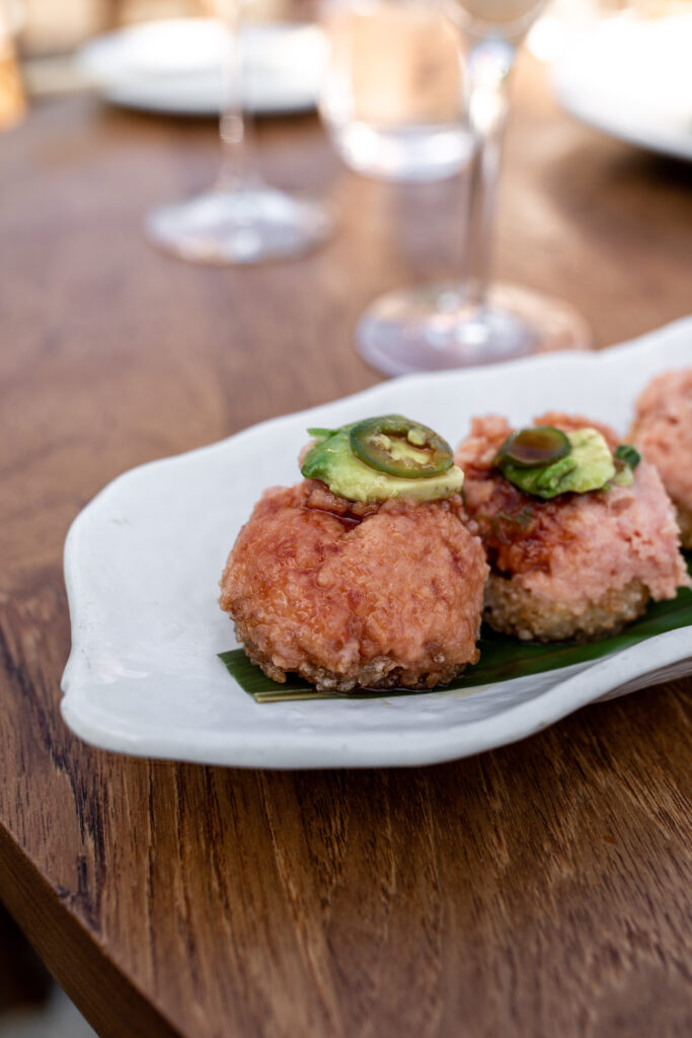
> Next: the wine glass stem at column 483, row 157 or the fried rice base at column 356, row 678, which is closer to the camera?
The fried rice base
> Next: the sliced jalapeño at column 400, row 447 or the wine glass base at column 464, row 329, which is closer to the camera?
The sliced jalapeño
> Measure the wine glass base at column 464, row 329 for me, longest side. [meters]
0.069 m
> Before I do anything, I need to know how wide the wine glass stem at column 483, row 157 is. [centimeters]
0.8 cm
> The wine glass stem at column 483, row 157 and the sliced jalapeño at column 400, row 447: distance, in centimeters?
15.6 cm
